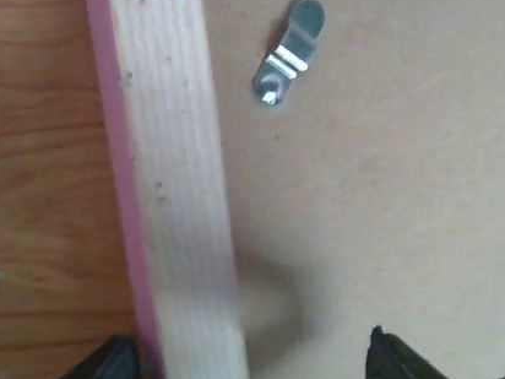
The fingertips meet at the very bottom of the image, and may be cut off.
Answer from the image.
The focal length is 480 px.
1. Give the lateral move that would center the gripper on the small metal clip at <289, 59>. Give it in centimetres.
0.7 to the right
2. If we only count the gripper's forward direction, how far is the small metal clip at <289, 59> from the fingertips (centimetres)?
3.0
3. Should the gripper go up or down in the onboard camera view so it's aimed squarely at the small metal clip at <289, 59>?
up
